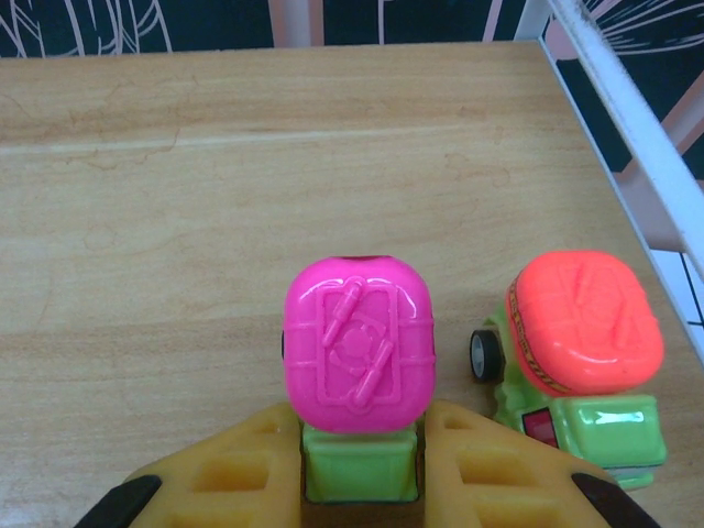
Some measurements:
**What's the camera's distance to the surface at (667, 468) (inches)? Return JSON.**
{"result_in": 4.0}

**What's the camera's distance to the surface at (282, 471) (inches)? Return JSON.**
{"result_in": 2.6}

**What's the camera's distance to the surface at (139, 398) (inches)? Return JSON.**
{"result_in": 4.3}

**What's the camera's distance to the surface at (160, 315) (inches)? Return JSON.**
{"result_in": 4.7}

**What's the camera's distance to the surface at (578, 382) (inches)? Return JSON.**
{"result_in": 3.2}

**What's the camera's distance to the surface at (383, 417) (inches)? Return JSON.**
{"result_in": 2.8}

